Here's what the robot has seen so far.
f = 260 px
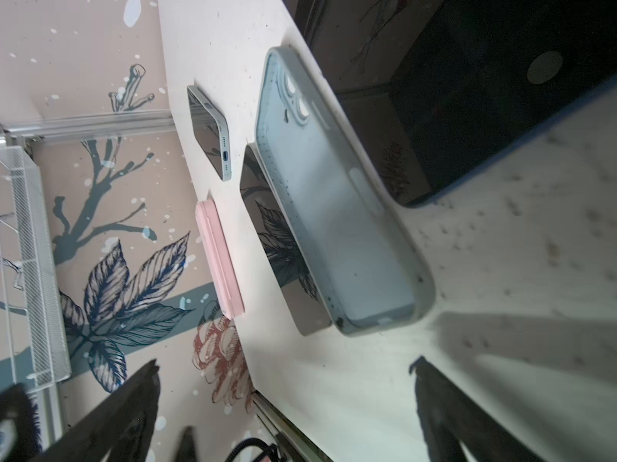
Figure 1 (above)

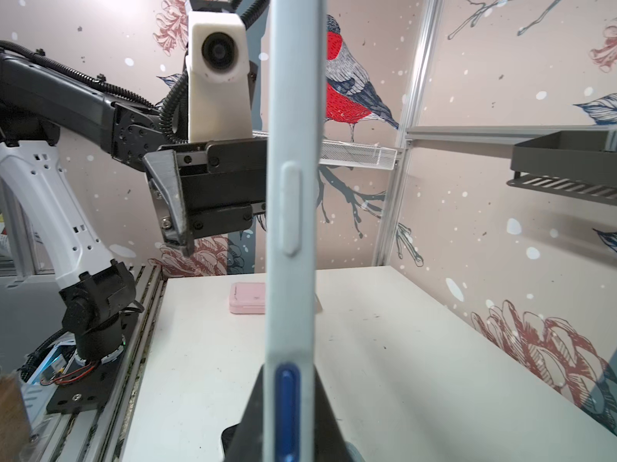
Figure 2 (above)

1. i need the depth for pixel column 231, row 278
About 70.9 centimeters.
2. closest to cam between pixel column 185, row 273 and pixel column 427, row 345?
Pixel column 427, row 345.
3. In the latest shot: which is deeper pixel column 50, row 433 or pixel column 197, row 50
Pixel column 50, row 433.
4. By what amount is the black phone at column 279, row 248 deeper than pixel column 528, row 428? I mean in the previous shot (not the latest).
About 12.3 centimeters.
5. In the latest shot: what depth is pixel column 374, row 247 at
About 96.4 centimeters.
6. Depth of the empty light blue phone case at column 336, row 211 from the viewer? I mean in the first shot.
About 14.8 centimeters.
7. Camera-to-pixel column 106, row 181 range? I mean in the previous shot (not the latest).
About 63.0 centimeters.
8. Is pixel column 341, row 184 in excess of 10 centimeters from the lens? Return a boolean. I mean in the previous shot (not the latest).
True
